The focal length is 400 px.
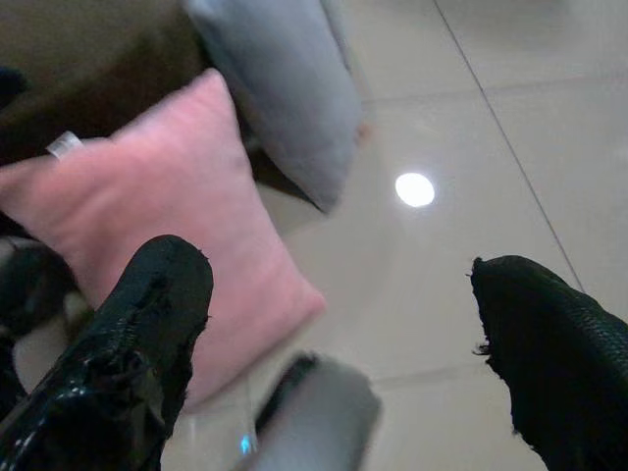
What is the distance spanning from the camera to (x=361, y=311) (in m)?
0.653

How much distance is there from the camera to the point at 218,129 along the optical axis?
46.4 cm

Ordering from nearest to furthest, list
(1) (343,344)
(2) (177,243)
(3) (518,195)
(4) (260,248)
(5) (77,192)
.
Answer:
1. (2) (177,243)
2. (5) (77,192)
3. (4) (260,248)
4. (1) (343,344)
5. (3) (518,195)

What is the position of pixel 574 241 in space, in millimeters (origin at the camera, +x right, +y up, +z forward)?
(487, -19, 735)

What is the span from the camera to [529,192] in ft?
2.543

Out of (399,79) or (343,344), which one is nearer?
(343,344)

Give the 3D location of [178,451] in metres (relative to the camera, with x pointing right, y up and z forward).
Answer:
(-0.186, -0.308, 0.560)

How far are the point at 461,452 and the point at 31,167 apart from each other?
63.0 cm

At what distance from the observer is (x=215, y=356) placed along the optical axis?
51.3 cm

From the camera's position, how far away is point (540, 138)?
2.713 feet

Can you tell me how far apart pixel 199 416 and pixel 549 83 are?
967 millimetres

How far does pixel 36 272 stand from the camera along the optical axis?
402 mm

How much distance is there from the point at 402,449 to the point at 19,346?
49.1 cm

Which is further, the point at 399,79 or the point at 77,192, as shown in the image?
the point at 399,79

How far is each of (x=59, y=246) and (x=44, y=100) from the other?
140 mm

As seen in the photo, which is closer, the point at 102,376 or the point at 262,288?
the point at 102,376

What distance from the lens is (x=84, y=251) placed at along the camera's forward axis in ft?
1.332

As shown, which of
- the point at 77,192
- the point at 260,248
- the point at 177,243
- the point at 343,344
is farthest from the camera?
the point at 343,344

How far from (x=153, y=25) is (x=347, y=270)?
1.470 ft

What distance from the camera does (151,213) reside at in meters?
0.419

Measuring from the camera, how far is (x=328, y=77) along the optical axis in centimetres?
61.4

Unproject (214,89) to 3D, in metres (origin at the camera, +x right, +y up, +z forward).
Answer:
(-0.113, 0.166, 0.466)

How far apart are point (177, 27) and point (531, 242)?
2.197 ft
